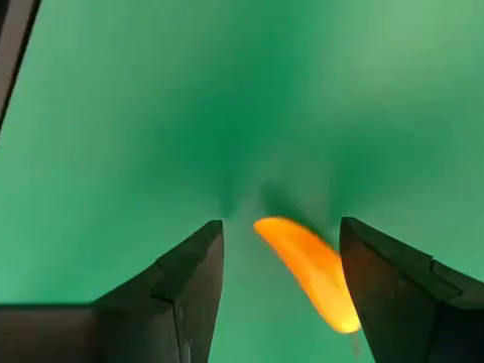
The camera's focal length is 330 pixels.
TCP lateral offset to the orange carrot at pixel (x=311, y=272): 1.2 cm to the right
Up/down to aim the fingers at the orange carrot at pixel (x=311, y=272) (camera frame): down
